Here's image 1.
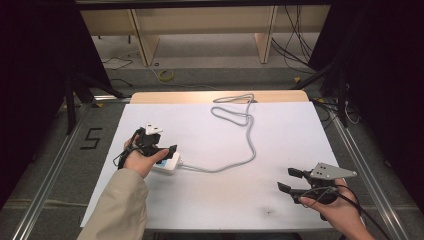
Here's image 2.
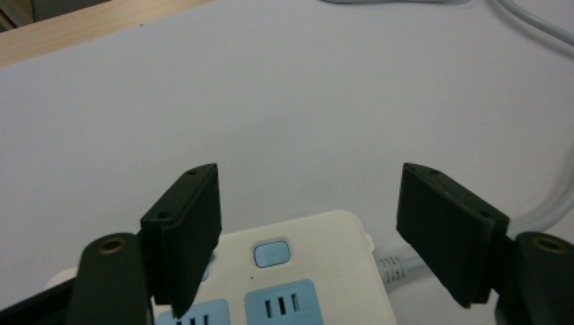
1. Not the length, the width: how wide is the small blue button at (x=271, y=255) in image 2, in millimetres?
11
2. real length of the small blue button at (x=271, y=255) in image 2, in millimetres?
18
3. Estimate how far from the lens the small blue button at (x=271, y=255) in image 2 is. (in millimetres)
150
